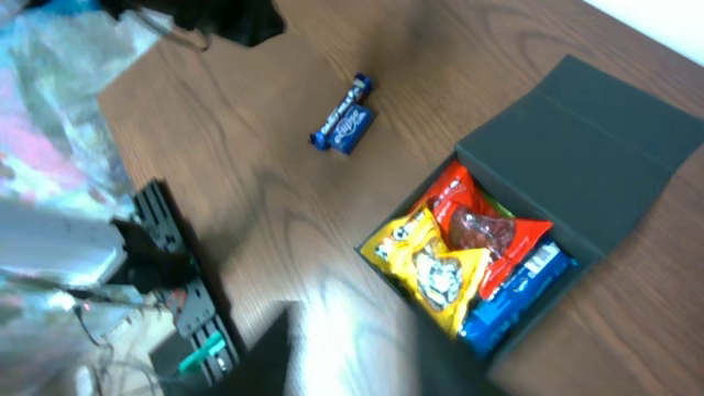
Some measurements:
Looking at the image, how far left or right of the fingertips is the blue packet at 492,318? I need it in cm. Tell me briefly.
Answer:
It's 15.9 centimetres right.
Please estimate how far the blue packet at 492,318 lies ahead of the gripper tips along its pointing axis. I need it in cm. Tell me briefly.
Answer:
Approximately 23.4 centimetres.
